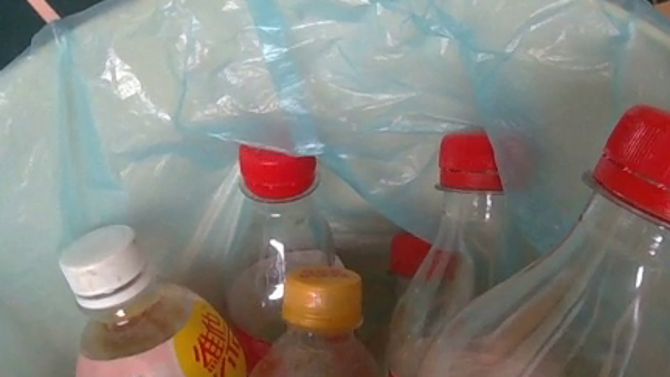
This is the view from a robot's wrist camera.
1. If this photo is mirrored horizontally, which side of the white cap at (104, 267) will the red-labelled bottle at (286, 236) be on, right or left?
left
2. If the white cap at (104, 267) were pushed sideways toward the image's middle, would it go left or right?
right
